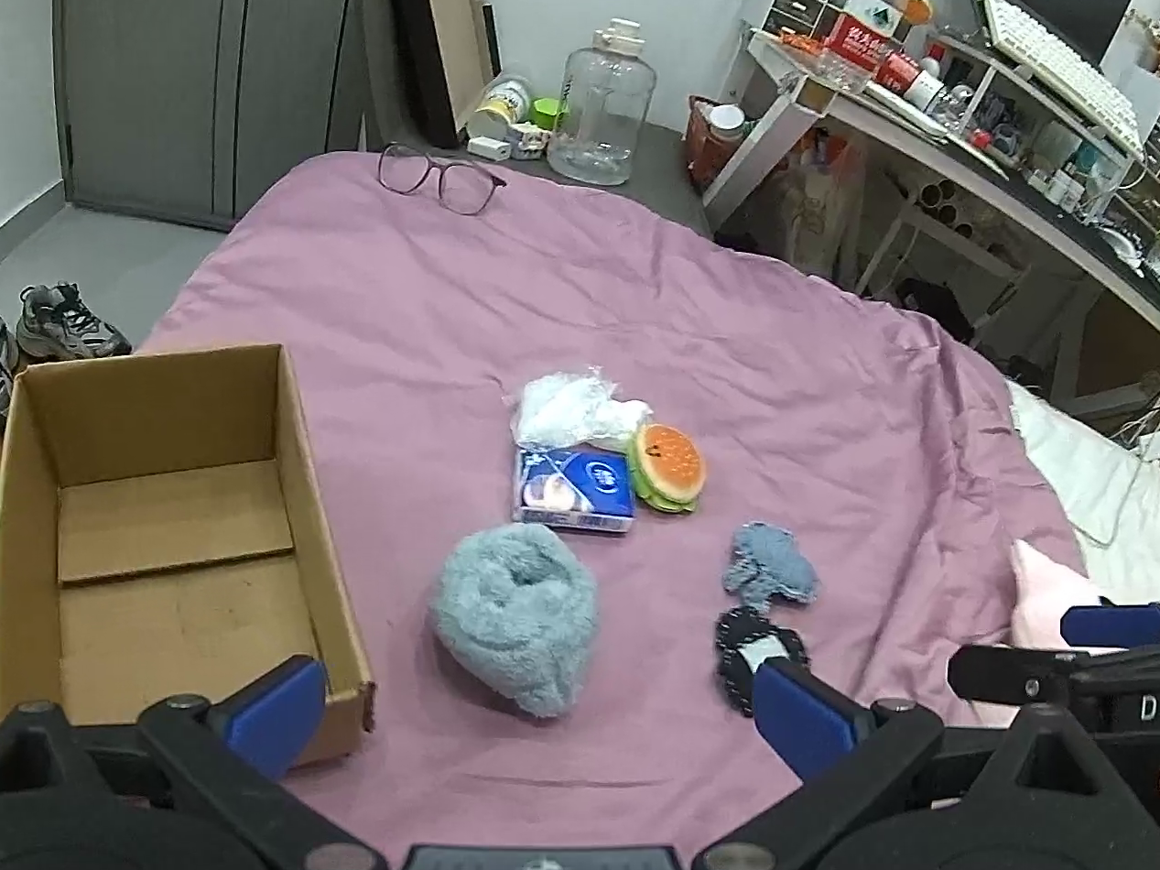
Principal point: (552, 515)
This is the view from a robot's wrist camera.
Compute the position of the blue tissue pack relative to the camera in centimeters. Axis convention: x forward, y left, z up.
(42.6, -2.0, 0.8)
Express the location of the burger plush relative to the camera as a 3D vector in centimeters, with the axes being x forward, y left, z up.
(43.7, -8.3, 2.0)
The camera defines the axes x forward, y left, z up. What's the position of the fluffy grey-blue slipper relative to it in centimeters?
(31.8, 1.2, -5.7)
